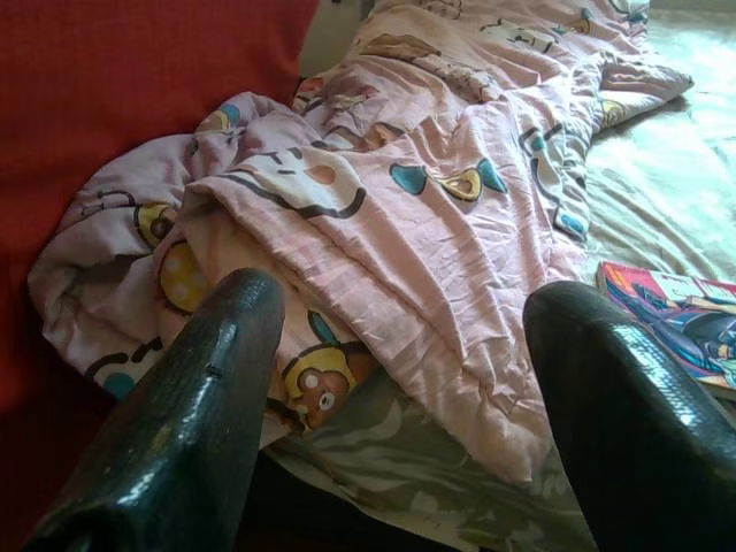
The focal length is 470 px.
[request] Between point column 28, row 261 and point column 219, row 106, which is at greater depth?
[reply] point column 219, row 106
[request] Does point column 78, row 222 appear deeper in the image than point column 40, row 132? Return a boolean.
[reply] True
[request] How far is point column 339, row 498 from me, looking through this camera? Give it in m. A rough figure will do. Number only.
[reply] 0.51
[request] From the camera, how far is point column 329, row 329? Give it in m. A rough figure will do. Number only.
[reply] 0.37
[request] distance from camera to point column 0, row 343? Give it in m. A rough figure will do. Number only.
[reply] 0.37
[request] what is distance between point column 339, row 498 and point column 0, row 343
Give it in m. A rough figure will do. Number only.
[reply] 0.35
